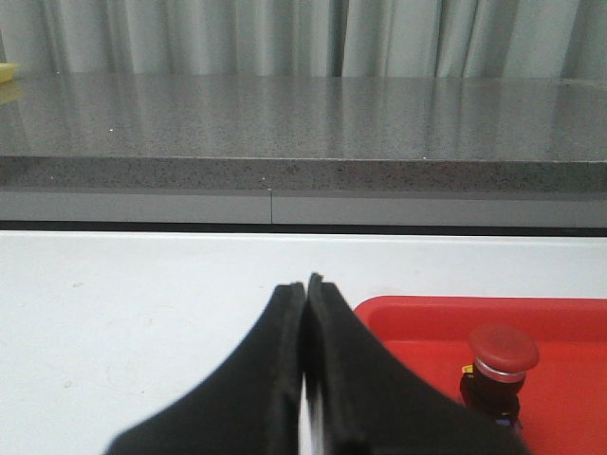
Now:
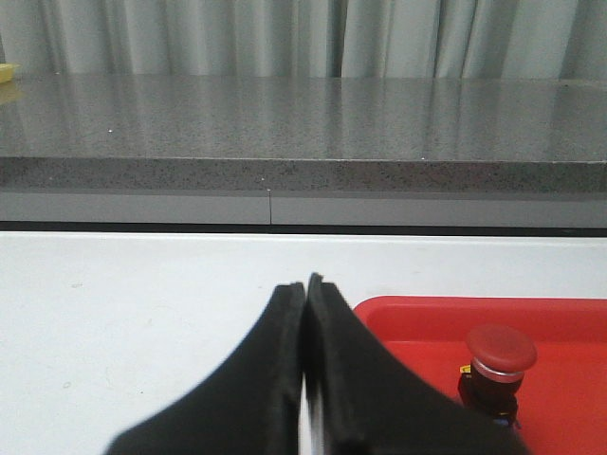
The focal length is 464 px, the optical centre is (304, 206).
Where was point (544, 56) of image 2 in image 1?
[546, 56]
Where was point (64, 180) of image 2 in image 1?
[64, 179]
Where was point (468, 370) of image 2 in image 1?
[470, 370]
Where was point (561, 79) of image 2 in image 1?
[562, 78]
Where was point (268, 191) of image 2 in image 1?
[270, 190]
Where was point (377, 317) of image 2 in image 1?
[378, 316]
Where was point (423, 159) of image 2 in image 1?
[424, 159]
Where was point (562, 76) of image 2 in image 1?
[564, 76]
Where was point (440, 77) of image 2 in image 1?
[441, 76]
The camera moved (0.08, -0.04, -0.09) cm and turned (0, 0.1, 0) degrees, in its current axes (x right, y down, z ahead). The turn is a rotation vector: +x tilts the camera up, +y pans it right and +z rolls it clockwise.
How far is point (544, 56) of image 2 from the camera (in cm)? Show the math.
Match in image 1: (546, 56)
Lens distortion: small
Without the rotation = (546, 56) rotated by (0, -0.1, 0) degrees = (545, 56)
Disparity in x = 545 - 544 = 1 px, too small to triangulate
Depth ≈ 106.5 cm
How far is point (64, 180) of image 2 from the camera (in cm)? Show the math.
Match in image 1: (64, 179)
Lens distortion: small
Without the rotation = (64, 179) rotated by (0, -0.1, 0) degrees = (63, 179)
Disparity in x = 63 - 64 = -1 px, too small to triangulate
Depth ≈ 54.7 cm
